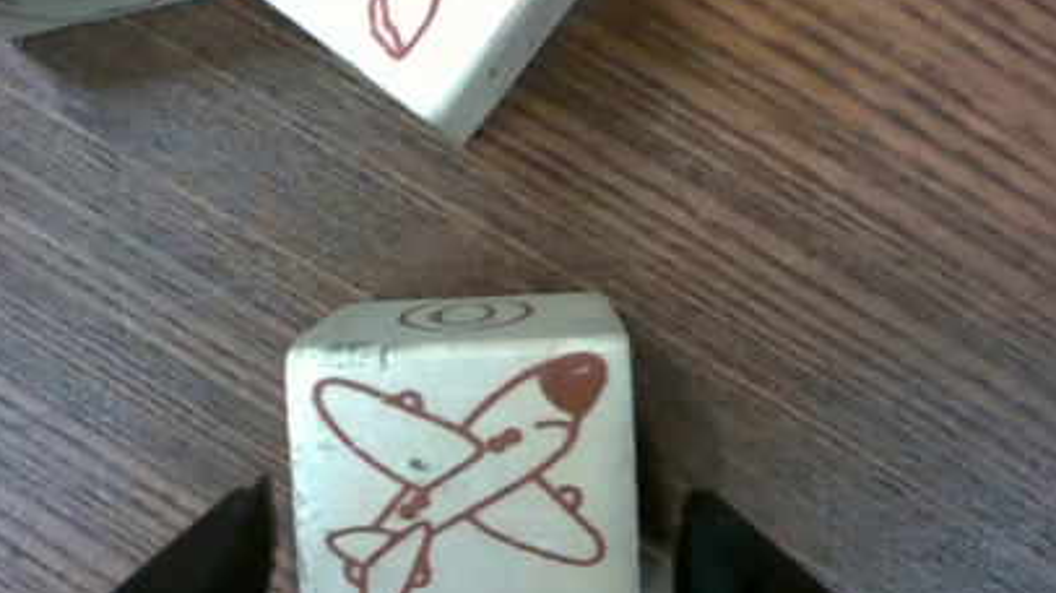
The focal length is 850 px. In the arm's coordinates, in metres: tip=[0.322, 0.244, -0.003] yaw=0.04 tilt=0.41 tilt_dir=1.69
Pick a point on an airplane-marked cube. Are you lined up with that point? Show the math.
Airplane-marked cube: pixel (459, 394)
Going straight down, the gripper lands at: (474, 530)
Gap right in the image ≈ 0.000 m
Gap up in the image ≈ 0.020 m
Image right, in the arm's axes = (cos(yaw), sin(yaw)) = (cos(0.04), sin(0.04)) = (0.999, 0.040)
Image up, in the arm's axes = (-sin(yaw), cos(yaw)) = (-0.040, 0.999)
Move = gap right × image right + gap up × image up = 0.000 × (0.999, 0.040) + 0.020 × (-0.040, 0.999) = (-0.001, 0.020) m
Goal = tip + move = (0.322, 0.244) + (-0.001, 0.020) = (0.321, 0.264) m
Length of the move = √((-0.001)² + 0.020²) = 0.02002 m
Lined up (within 0.02 m)? 0.02002 ≥ 0.02, so no
